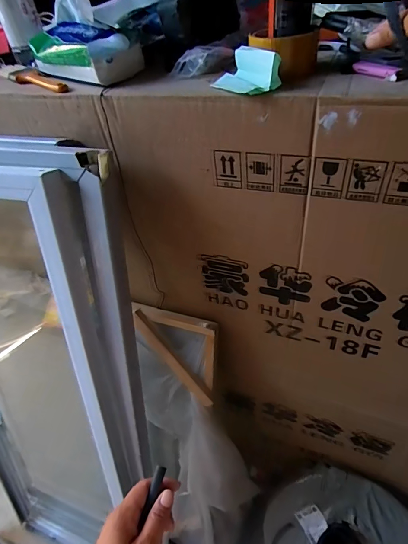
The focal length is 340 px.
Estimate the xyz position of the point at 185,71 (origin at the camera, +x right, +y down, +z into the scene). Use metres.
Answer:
(-0.027, -0.294, 0.504)

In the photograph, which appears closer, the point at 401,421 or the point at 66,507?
the point at 401,421

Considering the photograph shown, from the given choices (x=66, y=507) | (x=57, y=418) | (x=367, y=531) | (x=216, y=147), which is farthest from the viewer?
(x=57, y=418)

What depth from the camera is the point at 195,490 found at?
94.0 cm

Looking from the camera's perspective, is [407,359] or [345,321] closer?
[345,321]

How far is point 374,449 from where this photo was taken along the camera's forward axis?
2.906 feet

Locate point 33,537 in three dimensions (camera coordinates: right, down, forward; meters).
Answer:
(-0.623, 0.966, 1.252)

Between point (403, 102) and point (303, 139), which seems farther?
point (303, 139)

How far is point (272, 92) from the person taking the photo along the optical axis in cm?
40.7

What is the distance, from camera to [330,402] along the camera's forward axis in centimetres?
87.9

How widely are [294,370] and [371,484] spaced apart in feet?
1.39

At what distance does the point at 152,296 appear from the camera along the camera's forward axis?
776mm

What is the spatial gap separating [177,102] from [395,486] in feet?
3.58

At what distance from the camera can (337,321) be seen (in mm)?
631

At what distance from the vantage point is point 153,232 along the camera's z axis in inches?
25.04

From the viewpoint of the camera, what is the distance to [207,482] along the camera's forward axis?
92.1 centimetres

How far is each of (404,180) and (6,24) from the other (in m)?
0.67

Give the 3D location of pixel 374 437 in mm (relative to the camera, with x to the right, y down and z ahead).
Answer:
(425, 414, 859)

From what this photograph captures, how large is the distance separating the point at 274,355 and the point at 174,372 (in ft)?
0.83

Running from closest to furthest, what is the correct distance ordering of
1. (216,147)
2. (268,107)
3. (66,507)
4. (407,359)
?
(268,107), (216,147), (407,359), (66,507)

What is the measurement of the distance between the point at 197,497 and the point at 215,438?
0.709 feet

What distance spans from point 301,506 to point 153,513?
34.10 inches

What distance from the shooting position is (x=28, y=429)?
4.927 ft
